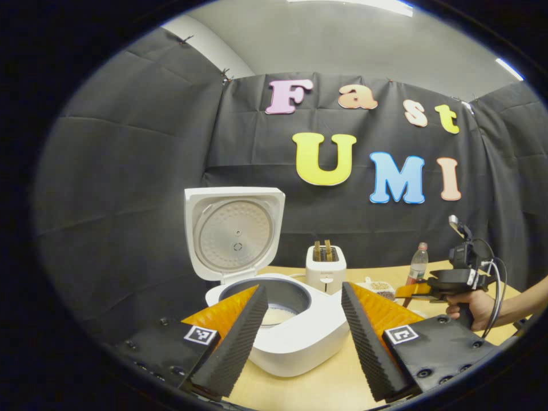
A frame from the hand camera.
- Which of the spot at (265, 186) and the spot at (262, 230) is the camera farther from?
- the spot at (265, 186)
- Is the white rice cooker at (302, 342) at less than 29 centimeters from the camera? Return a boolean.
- true
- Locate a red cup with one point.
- no red cup in view
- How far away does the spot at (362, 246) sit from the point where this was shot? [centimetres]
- 86.0 centimeters
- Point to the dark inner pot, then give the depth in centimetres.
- (279, 311), 45.7 centimeters
